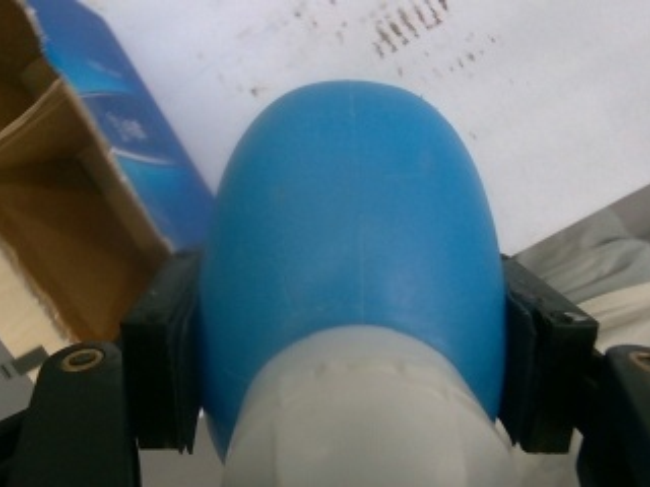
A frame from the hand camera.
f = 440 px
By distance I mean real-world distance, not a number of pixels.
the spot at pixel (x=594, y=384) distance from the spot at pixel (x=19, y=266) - 310 mm
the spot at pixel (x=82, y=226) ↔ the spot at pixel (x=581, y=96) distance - 454 mm
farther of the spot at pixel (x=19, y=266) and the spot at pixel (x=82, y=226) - the spot at pixel (x=82, y=226)
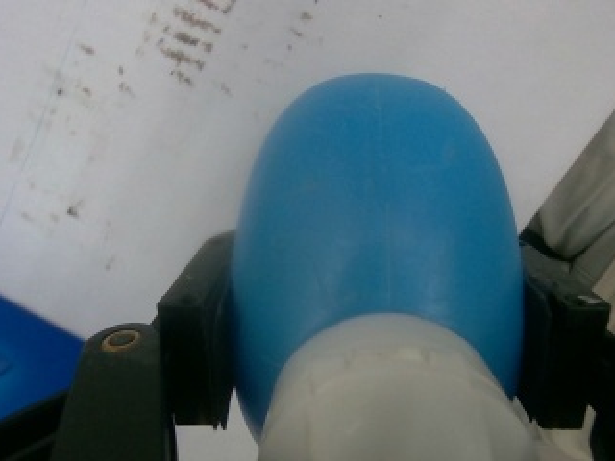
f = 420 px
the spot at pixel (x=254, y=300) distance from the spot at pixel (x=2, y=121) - 277 mm
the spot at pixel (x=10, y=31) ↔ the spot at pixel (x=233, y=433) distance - 306 mm
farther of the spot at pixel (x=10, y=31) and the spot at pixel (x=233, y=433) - the spot at pixel (x=233, y=433)
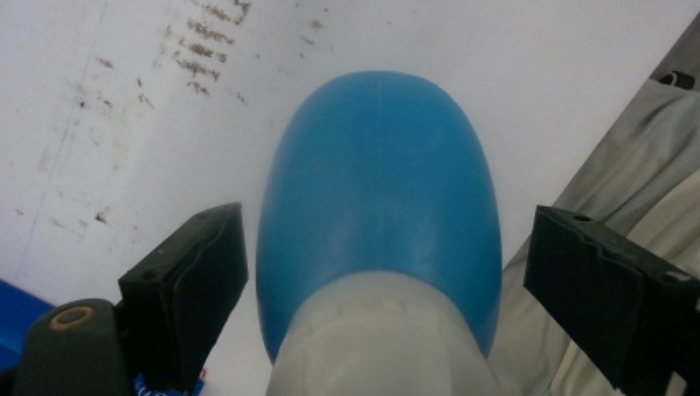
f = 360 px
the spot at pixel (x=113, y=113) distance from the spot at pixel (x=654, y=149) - 441 mm
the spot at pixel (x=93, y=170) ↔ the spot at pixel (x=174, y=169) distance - 56 mm
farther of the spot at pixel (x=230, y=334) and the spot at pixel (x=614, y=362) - the spot at pixel (x=230, y=334)
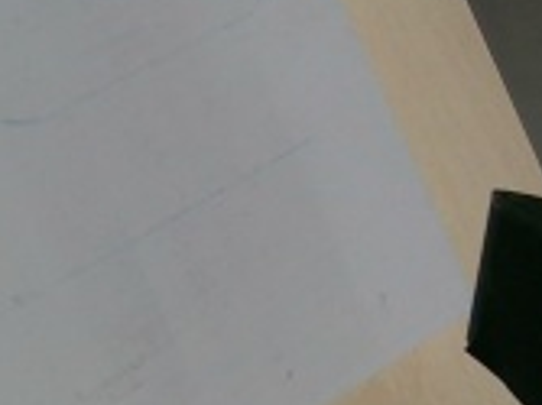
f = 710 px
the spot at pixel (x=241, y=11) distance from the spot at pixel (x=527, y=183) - 210 mm
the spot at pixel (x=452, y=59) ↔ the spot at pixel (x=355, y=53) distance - 81 mm
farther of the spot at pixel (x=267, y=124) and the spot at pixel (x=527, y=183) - the spot at pixel (x=527, y=183)
